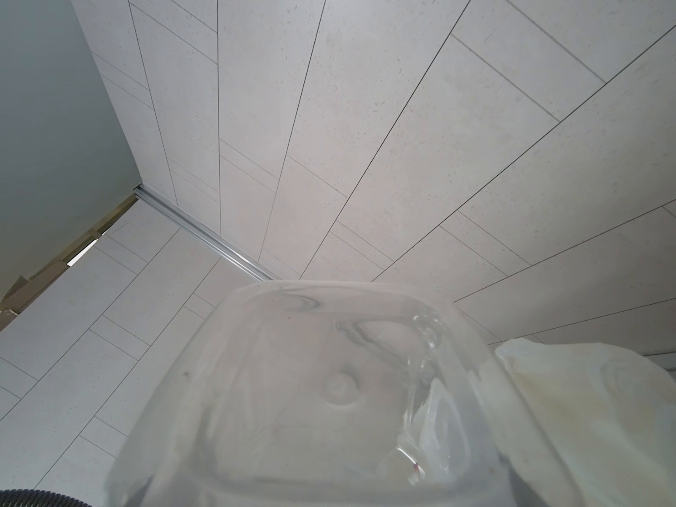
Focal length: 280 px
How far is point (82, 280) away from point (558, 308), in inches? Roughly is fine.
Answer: 37 in.
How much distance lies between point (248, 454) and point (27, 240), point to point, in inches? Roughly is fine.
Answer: 92 in.
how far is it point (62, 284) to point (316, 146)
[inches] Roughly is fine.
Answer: 26 in.
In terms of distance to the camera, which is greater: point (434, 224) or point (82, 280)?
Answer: Point (82, 280).
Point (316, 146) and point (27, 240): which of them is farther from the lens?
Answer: Point (27, 240).
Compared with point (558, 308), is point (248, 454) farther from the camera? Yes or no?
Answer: No.
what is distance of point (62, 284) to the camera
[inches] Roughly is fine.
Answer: 25 in.
